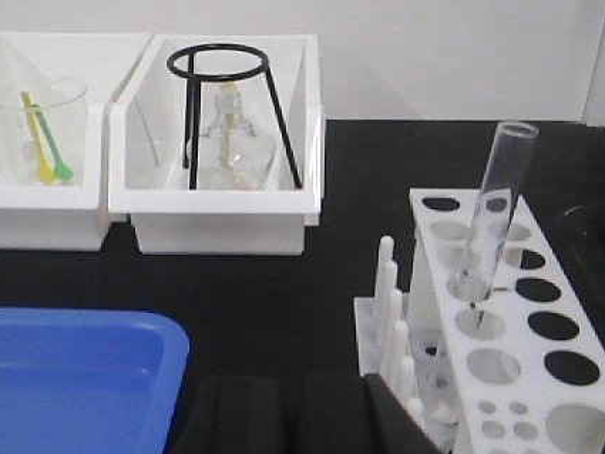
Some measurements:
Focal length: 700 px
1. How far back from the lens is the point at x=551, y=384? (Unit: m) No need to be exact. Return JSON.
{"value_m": 0.31}
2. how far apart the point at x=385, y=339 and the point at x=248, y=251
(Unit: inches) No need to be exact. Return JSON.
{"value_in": 7}
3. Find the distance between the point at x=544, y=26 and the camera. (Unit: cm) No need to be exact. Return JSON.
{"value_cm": 73}
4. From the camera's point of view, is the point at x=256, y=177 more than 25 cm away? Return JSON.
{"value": true}
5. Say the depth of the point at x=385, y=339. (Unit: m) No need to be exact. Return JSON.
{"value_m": 0.42}
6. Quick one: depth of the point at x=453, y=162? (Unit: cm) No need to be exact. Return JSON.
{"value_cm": 69}
